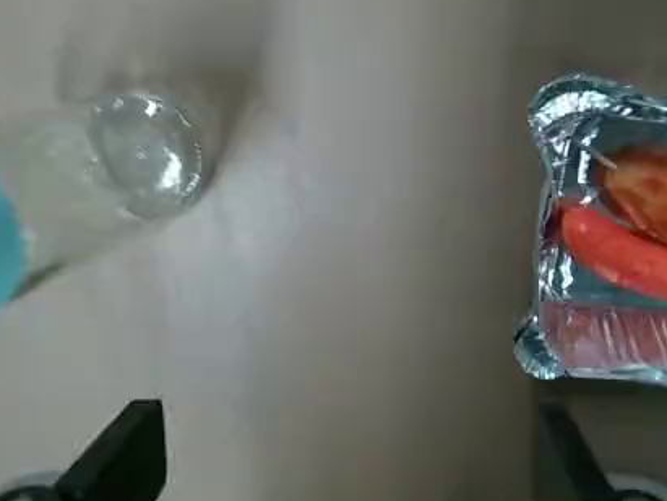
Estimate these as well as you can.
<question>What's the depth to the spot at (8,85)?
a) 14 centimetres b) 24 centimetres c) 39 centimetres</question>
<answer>c) 39 centimetres</answer>
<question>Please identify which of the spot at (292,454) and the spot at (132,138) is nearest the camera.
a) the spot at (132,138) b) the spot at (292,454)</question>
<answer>a) the spot at (132,138)</answer>
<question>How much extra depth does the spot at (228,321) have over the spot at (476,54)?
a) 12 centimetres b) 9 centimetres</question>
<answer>b) 9 centimetres</answer>
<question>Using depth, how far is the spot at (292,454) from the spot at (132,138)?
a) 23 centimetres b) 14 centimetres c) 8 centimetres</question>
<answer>a) 23 centimetres</answer>
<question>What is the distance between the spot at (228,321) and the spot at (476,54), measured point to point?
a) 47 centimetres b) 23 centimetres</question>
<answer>b) 23 centimetres</answer>
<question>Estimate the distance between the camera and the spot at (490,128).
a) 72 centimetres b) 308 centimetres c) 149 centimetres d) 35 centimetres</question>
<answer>d) 35 centimetres</answer>
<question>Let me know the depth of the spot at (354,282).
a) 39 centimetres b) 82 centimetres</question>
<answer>a) 39 centimetres</answer>
